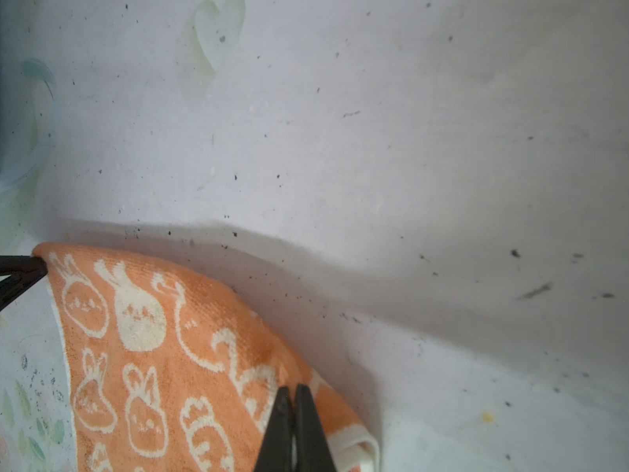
Question: what depth is the surface at [596, 451] at
Answer: ~3.8 in

Question: How far from the camera would you say the surface at [10, 269] is?
Answer: ~6.7 in

Question: What is the depth value of the surface at [283, 24]?
Answer: ~5.0 in

